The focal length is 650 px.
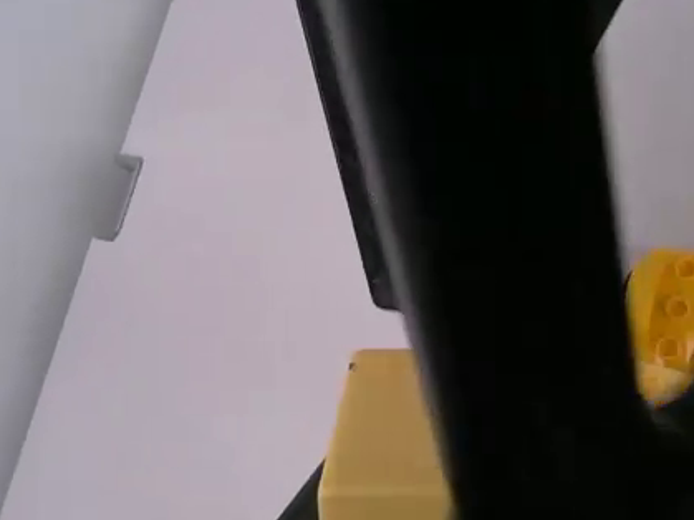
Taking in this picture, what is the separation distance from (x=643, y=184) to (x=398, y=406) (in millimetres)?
247

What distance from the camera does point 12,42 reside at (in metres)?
0.462

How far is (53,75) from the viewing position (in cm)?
48.7

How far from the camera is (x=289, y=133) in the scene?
0.412 meters

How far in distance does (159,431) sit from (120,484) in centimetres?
4.5

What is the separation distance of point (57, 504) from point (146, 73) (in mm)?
325

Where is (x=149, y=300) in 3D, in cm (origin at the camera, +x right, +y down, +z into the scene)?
(-13.0, 2.7, 45.1)

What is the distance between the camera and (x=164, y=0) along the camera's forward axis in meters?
0.541

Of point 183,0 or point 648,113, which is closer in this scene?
point 648,113

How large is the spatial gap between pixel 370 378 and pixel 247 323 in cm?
32.3

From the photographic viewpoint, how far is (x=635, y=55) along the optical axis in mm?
293

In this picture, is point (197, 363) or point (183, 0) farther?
point (183, 0)

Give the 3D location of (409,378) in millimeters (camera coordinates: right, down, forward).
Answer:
(8, 14, 77)

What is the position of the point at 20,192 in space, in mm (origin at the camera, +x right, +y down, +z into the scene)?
(-228, -48, 485)

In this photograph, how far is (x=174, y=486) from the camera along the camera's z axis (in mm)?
398

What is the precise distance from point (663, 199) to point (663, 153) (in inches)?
0.87

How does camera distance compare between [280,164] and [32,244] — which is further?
[32,244]

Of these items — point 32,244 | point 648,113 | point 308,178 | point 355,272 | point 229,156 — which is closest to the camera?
point 648,113

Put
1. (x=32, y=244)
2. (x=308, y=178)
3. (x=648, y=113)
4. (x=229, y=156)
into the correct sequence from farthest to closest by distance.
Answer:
(x=32, y=244), (x=229, y=156), (x=308, y=178), (x=648, y=113)

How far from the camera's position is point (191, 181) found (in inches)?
17.94

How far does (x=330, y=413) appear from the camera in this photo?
346 millimetres

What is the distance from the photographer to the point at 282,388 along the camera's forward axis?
1.209 ft

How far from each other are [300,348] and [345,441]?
11.95 inches
